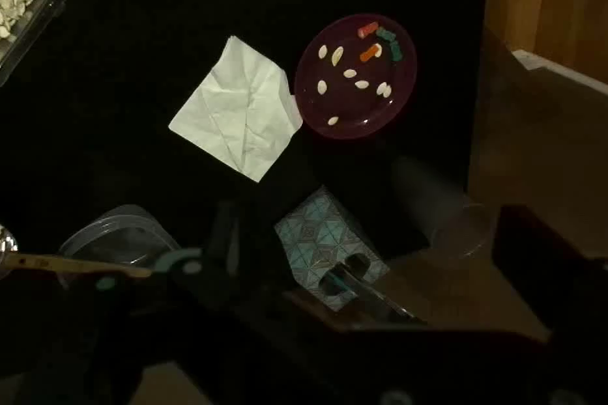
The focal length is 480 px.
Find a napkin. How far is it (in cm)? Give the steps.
Location: (237, 119)
Edge pixels: (213, 155), (276, 65)
Span in the image = sqrt((276 - 213)^2 + (155 - 65)^2) = 110 px
Real span ≈ 16.0 cm
Distance from the camera = focal length * real span / span in the image = 480 * 16.0 / 110 = 69.8 cm
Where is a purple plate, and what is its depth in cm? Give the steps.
Location: (362, 109)
Edge pixels: (325, 136), (385, 17)
Span in the image = sqrt((385 - 325)^2 + (136 - 17)^2) = 133 px
Real span ≈ 18.7 cm
Distance from the camera = focal length * real span / span in the image = 480 * 18.7 / 133 = 67.5 cm
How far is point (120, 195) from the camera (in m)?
0.702
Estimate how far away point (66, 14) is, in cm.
56.3
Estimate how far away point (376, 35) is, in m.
0.669
